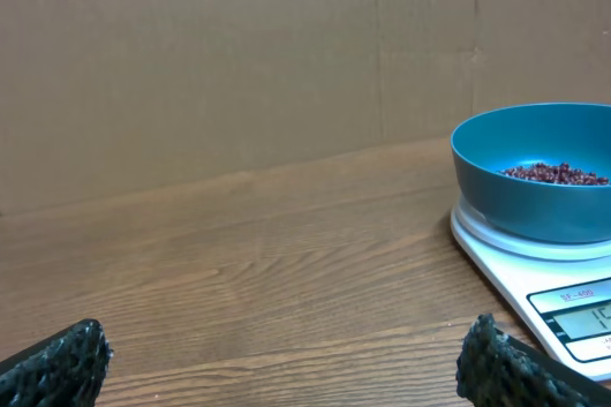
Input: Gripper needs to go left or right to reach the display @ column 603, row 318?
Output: right
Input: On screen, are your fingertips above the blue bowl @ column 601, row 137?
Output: no
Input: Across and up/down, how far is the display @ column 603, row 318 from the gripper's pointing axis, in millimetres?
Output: right: 212 mm and down: 105 mm
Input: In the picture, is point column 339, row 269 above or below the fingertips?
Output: above
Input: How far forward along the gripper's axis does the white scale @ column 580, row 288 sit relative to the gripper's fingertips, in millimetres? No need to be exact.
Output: 147 mm
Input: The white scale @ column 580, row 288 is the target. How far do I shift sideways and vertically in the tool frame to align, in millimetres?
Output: right: 212 mm and down: 99 mm
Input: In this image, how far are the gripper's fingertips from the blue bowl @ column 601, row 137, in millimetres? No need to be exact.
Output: 394 mm
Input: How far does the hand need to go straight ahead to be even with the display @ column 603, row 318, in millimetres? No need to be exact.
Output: 123 mm
